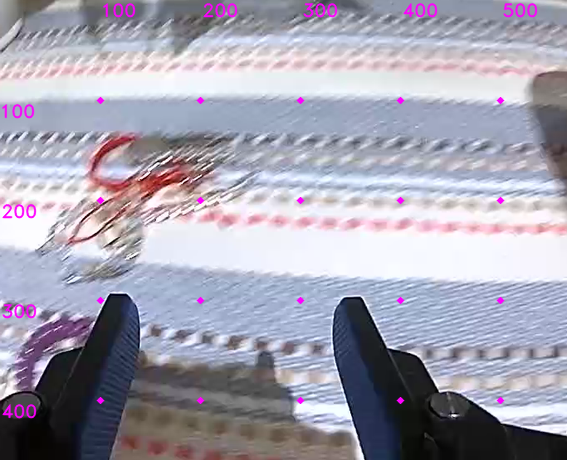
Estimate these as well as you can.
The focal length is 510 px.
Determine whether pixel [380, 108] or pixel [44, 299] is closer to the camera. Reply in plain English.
In this photo, of pixel [380, 108] and pixel [44, 299], the one closer to the camera is pixel [44, 299].
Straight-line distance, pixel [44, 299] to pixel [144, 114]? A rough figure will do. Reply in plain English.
The 3D distance between pixel [44, 299] and pixel [144, 114] comes to 14 centimeters.
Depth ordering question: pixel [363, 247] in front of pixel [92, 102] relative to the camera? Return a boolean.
true
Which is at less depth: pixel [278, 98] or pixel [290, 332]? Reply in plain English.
Looking at pixel [278, 98] and pixel [290, 332], the camera sits closer to pixel [290, 332].
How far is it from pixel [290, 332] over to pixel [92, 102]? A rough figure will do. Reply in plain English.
In the real scene, pixel [290, 332] and pixel [92, 102] are separated by 22 centimeters, point to point.
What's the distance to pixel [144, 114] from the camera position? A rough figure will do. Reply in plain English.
The depth of pixel [144, 114] is 32 centimeters.
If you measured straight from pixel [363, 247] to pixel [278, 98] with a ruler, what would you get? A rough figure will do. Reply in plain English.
Going straight from pixel [363, 247] to pixel [278, 98] covers 12 centimeters.
